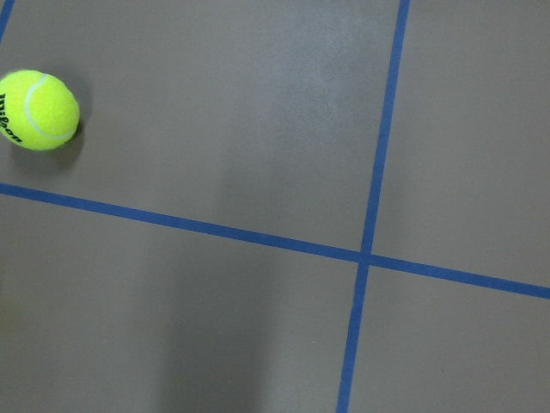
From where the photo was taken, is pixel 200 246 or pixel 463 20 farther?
pixel 463 20

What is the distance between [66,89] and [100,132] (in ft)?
0.16

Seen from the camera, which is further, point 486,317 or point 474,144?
point 474,144

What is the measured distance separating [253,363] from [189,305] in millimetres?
78

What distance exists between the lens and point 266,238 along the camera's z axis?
37.0 cm

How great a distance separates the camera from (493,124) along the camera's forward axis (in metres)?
0.39

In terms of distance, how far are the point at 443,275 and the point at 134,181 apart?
0.990ft

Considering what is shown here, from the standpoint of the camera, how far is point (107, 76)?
395 millimetres

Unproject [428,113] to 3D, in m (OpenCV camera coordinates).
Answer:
(0.150, -0.090, 0.387)

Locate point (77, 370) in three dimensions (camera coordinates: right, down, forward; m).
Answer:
(-0.177, 0.148, 0.354)

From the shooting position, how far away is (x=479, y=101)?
1.274 ft

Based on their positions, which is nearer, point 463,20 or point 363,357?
point 363,357

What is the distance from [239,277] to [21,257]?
20.4 cm

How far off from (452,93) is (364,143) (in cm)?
10.1

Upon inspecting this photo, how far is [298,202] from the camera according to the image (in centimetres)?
37.5

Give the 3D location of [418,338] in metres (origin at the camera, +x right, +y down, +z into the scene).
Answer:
(0.128, 0.120, 0.356)

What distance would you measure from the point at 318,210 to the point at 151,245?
0.523 ft

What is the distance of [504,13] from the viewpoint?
1.319ft

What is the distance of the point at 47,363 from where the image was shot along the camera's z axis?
0.35 meters

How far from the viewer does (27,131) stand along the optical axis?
331mm

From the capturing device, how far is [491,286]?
36.2cm
